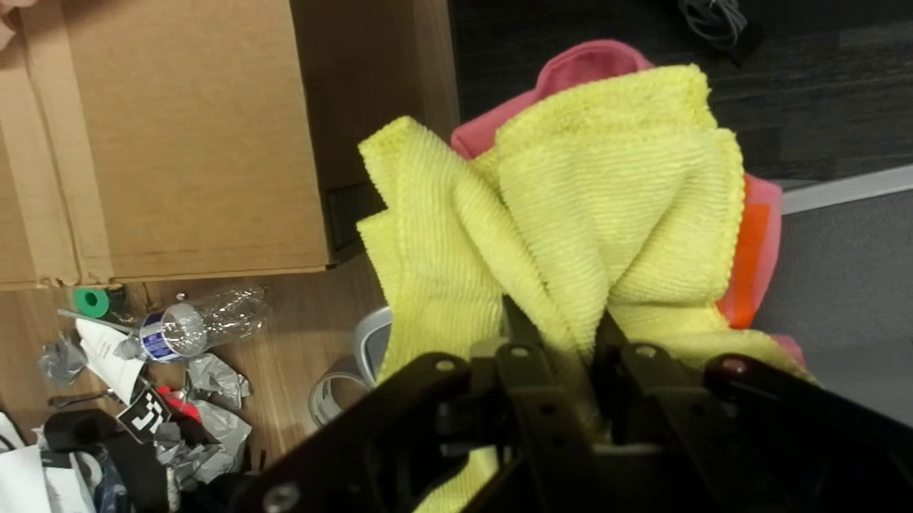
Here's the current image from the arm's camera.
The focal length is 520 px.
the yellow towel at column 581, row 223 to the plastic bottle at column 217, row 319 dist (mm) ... 602
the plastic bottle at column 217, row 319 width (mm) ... 66
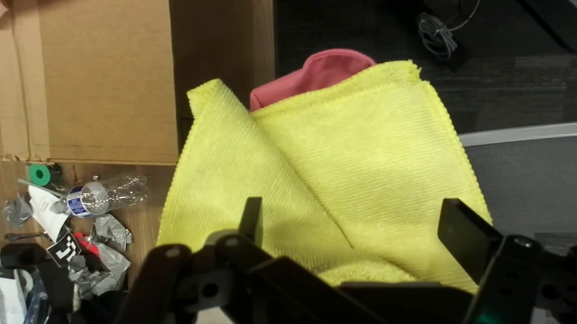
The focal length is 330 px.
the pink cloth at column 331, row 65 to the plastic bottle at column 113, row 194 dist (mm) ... 594
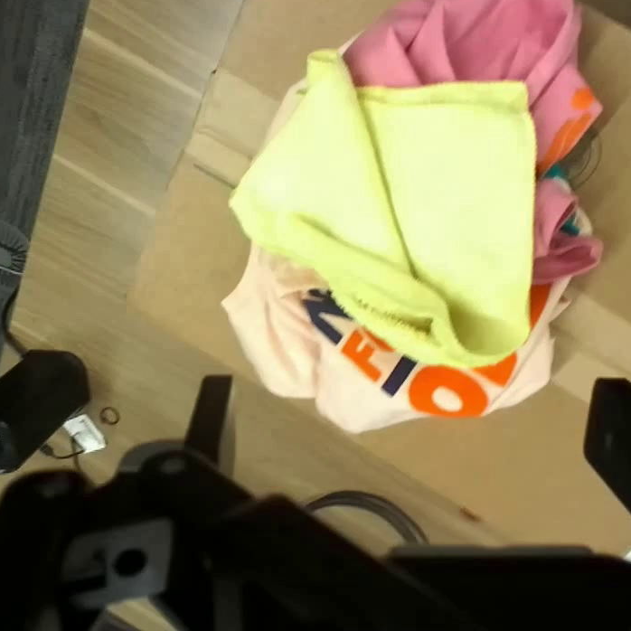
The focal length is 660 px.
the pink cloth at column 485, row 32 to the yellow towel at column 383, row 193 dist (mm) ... 102
